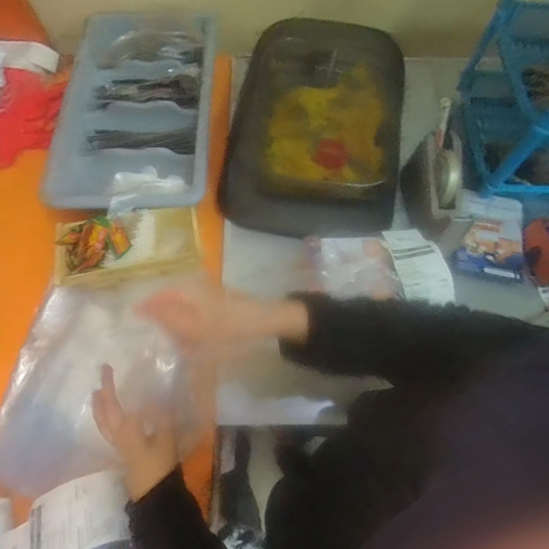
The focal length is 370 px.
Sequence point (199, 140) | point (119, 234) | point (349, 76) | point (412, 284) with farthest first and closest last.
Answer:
point (349, 76), point (199, 140), point (119, 234), point (412, 284)

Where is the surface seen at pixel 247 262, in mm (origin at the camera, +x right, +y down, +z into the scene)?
(-47, -21, 651)

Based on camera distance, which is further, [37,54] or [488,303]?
[37,54]

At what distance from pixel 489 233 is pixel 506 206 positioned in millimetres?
66

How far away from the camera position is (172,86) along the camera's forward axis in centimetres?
74.8

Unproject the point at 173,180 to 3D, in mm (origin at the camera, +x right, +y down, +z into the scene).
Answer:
(-194, -180, 720)

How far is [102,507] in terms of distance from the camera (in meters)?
0.450

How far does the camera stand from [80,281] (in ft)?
2.025

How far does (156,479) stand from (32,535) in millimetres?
178

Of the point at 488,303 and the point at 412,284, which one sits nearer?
the point at 412,284

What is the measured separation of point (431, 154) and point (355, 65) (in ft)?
0.875

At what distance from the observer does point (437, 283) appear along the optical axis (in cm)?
50.8

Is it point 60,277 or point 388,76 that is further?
point 388,76

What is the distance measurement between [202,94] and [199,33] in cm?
15.2

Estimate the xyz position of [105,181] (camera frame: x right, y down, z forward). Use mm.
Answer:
(-331, -181, 733)

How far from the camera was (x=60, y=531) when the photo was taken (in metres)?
0.428

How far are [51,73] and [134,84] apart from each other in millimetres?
201

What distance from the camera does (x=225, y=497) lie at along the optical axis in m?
1.116

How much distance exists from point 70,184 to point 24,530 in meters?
0.527

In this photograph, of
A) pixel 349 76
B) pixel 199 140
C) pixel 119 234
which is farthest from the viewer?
pixel 349 76

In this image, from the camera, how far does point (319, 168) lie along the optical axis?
0.696 metres

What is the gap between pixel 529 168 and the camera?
28.51 inches

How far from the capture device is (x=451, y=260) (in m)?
0.651
